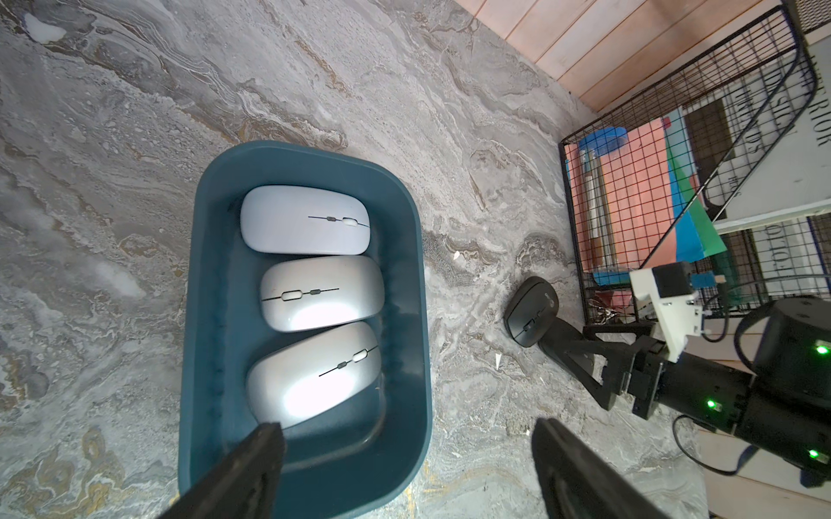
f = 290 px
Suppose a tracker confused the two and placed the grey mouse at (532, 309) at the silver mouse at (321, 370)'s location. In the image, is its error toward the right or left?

Left

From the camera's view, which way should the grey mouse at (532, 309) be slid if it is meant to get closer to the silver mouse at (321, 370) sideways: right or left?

Left

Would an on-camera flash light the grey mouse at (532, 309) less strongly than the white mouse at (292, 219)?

Yes

